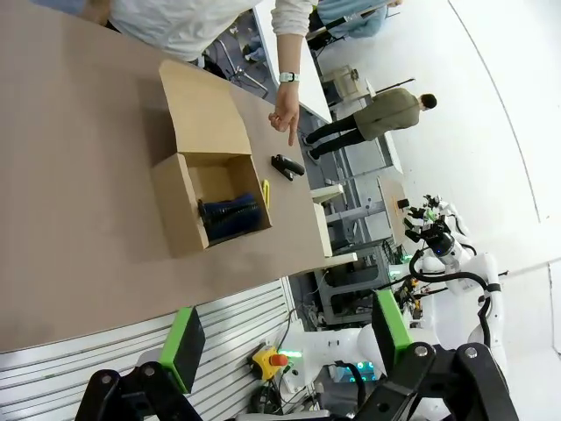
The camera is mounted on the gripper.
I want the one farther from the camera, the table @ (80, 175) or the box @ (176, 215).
box
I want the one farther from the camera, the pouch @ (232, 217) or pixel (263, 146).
pixel (263, 146)
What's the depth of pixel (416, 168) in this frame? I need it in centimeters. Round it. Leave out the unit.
399
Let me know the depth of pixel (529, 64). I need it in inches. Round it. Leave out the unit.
120
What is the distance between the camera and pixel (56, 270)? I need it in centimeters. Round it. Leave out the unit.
38
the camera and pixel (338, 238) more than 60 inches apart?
yes
